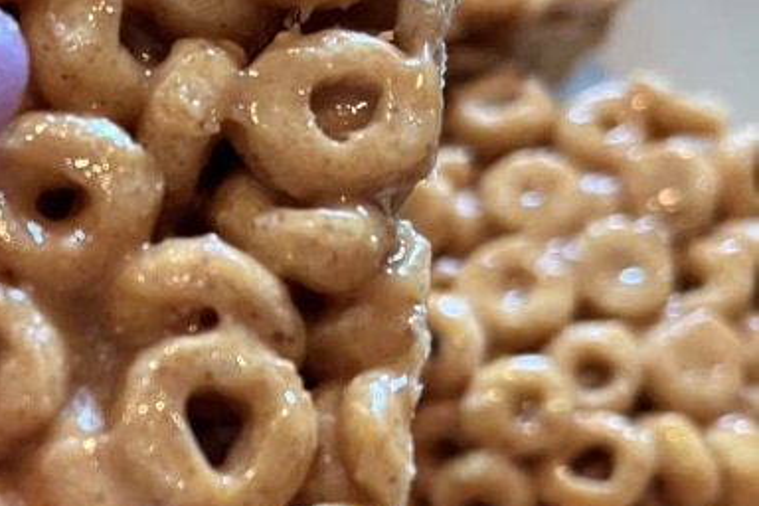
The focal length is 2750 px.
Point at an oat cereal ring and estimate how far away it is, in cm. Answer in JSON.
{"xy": [216, 429], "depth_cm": 17.9}
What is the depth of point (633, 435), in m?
0.249
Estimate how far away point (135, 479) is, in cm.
17.3
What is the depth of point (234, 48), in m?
0.182
